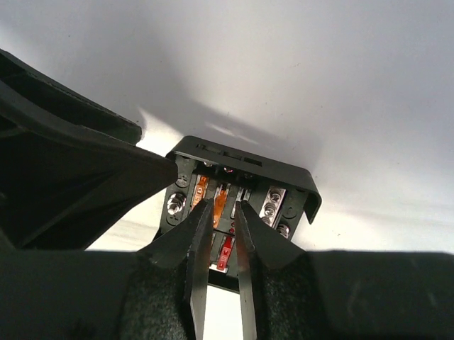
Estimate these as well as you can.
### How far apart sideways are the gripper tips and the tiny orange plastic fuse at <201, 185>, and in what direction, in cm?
1.0 cm left.

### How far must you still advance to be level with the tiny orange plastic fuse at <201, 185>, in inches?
0.5 in.

